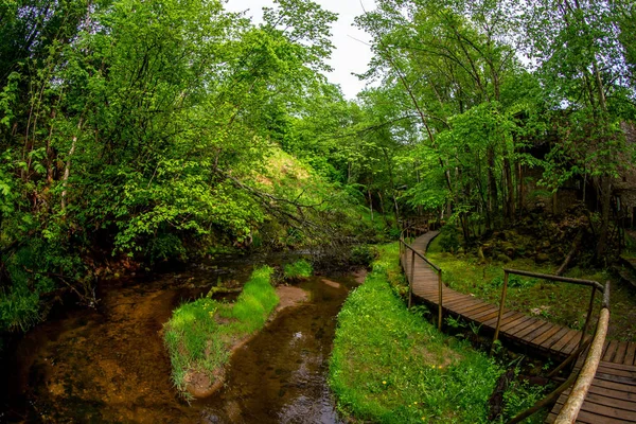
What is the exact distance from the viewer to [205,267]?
603 inches

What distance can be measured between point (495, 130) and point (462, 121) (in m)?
1.12

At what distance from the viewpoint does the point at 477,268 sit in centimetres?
1348

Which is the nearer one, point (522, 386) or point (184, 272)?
point (522, 386)

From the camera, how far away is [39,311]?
9102mm

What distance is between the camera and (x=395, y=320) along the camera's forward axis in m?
9.41

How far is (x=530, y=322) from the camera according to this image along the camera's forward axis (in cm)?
755

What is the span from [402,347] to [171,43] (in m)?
10.3

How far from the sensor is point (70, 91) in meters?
9.99

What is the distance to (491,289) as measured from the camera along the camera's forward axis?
422 inches

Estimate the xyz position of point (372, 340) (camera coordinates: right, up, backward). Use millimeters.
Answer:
(1335, -3150, -8328)

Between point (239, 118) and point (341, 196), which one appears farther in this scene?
point (341, 196)

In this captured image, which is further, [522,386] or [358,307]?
[358,307]

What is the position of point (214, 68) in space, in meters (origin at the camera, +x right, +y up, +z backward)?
(-3.52, 4.89, -11.59)

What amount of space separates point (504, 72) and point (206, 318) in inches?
637

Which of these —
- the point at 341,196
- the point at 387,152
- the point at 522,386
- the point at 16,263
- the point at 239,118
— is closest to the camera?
the point at 522,386

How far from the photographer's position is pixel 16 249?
8.83m

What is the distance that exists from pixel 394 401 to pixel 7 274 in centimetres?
980

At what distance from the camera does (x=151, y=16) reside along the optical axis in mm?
9367

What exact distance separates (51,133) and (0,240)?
10.4ft

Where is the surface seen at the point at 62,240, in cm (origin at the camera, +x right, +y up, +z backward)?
(-734, -81, -977)

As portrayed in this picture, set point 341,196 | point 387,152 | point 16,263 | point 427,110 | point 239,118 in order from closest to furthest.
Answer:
point 16,263 < point 239,118 < point 341,196 < point 427,110 < point 387,152

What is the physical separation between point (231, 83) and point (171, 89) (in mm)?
2501
